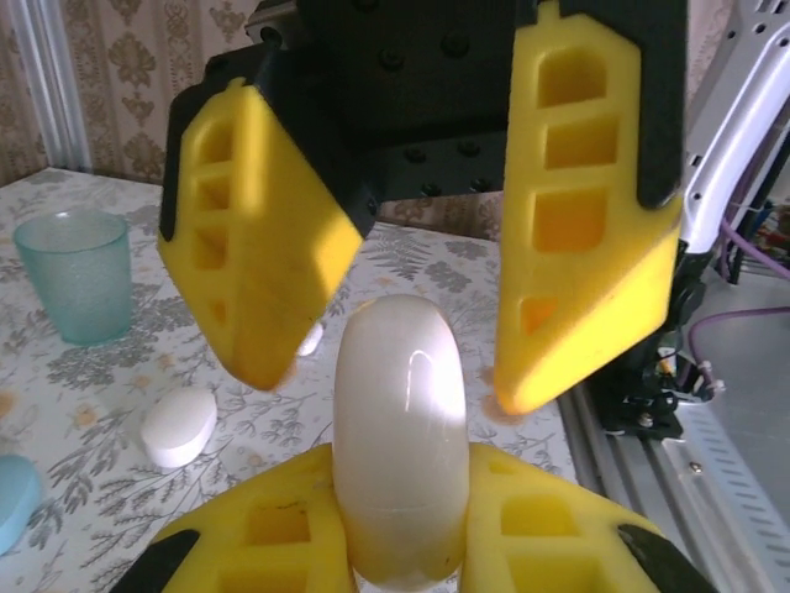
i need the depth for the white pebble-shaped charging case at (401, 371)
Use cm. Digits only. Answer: 6.7
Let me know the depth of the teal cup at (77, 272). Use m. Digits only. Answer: 0.360
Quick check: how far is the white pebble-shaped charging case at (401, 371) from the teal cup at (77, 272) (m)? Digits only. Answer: 0.382
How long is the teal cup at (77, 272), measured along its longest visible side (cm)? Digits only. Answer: 11.4
